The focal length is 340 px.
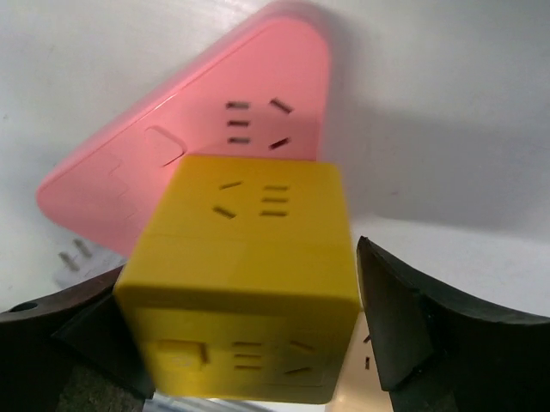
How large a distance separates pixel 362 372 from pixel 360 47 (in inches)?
6.09

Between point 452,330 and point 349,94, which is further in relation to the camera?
point 349,94

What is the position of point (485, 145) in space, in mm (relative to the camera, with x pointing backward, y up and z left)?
(-131, 23, -80)

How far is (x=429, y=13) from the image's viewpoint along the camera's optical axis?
0.362 feet

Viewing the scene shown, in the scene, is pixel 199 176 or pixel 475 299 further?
pixel 199 176

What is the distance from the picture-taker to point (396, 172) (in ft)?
0.485

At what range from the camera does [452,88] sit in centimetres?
12.2

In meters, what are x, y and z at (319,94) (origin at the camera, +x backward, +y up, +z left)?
(-0.106, 0.034, -0.012)

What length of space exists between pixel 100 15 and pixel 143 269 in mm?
117

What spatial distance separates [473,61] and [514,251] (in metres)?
0.093

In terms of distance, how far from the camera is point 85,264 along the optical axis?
9.34 inches

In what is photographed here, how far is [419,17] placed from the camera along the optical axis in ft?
0.367

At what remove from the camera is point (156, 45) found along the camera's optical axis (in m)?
0.139

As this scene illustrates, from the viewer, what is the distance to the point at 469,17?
10.8cm

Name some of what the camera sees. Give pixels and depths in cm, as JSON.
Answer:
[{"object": "plug", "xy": [249, 240], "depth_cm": 9.0}, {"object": "socket", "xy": [155, 163], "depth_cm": 12.4}]

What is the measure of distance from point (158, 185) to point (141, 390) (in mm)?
71

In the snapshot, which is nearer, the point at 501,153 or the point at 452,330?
the point at 452,330

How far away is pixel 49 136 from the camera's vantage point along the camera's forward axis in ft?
0.608
